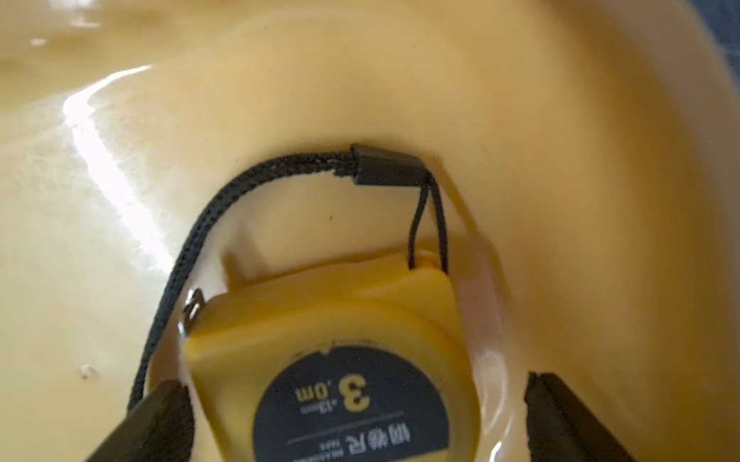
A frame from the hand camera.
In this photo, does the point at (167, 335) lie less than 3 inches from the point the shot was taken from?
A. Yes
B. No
B. No
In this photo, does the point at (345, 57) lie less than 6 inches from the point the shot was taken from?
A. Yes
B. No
A. Yes
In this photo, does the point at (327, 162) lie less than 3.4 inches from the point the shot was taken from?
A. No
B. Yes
A. No
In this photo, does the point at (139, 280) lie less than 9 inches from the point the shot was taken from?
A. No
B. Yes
B. Yes
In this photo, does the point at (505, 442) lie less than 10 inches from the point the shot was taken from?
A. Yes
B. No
A. Yes
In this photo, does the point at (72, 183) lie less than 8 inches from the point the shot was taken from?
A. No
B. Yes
B. Yes
